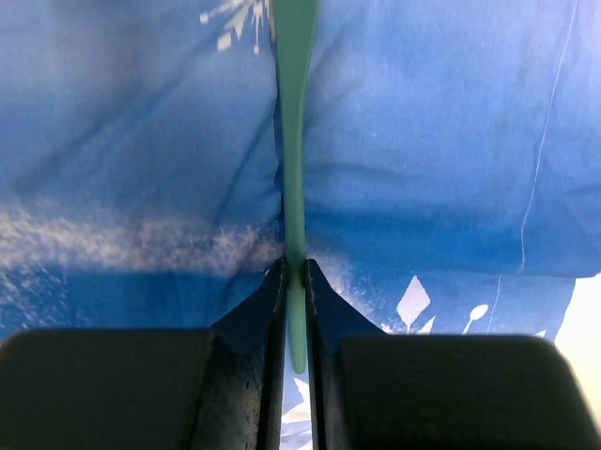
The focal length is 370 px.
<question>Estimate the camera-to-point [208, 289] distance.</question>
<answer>14 cm</answer>
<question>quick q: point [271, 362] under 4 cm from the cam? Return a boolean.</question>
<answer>False</answer>
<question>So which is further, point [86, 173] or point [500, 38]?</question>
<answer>Point [500, 38]</answer>
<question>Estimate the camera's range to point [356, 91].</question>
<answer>13 cm</answer>
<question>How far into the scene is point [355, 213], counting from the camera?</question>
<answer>15 cm</answer>
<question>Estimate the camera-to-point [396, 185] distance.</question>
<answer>15 cm</answer>
